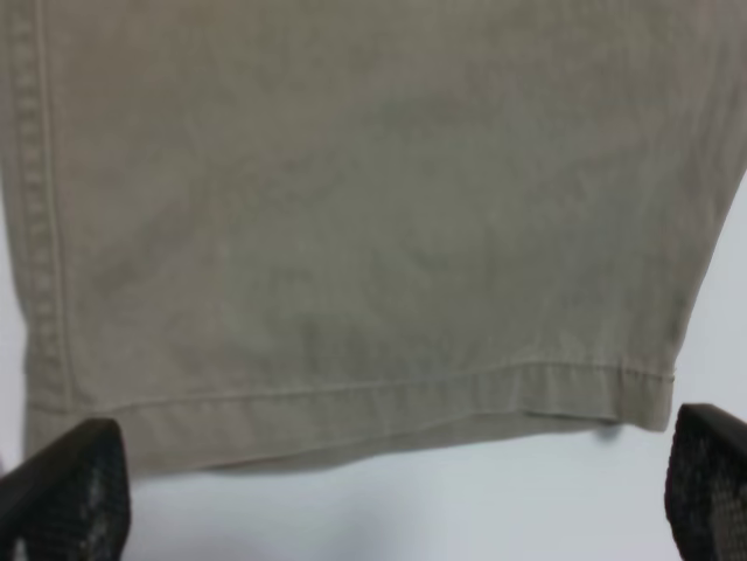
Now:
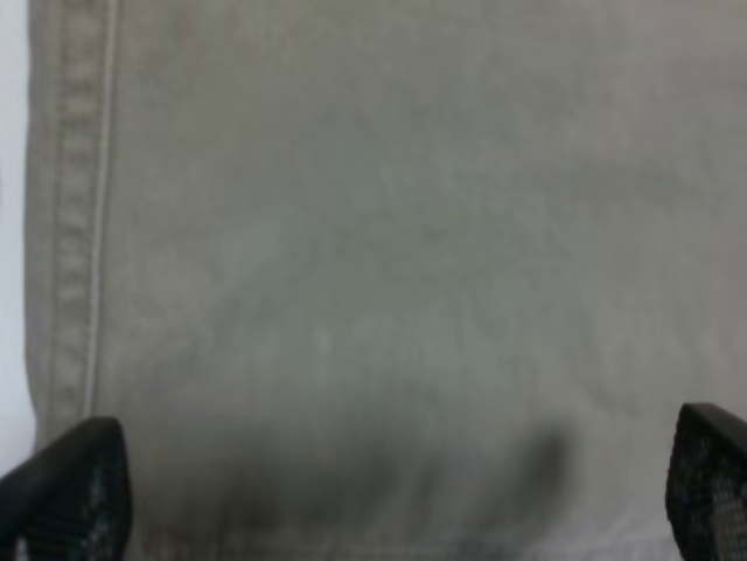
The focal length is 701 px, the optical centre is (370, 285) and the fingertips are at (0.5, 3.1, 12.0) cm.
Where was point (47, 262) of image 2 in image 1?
[19, 209]
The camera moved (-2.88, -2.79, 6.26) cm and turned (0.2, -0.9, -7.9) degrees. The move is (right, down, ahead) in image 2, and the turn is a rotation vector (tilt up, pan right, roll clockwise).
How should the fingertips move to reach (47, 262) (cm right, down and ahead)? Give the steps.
Match in image 1: (19, 209)
Lens distortion: small
With the camera's turn undone = (19, 209) rotated by (-0.2, 0.9, 7.9) degrees = (46, 166)
Shift in y = 166 − 262 = -96 px
Pixels from centre = 166 − 285 = -119 px
Depth = (focal length × move down − pixels from centre × move ahead) ÷ shift = (701 × (-2.79) − (-119) × 6.26) ÷ (-96) = (-1955.79 − (-744.94)) ÷ (-96) = -1210.85 ÷ (-96) = 12.6 cm
Right of the camera = (x − centre x) × depth ÷ focal length = (47 − 370) × 12.6 ÷ 701 = -5.8 cm
Down from the camera = (y − centre y) × depth ÷ focal length = (262 − 285) × 12.6 ÷ 701 = -0.4 cm
From the fingertips = (right, down, depth) − fingertips = (-5.8, -0.4, 12.6) − (0.5, 3.1, 12.0) = (-6.3, -3.5, 0.6) cm
Between the fingers? no
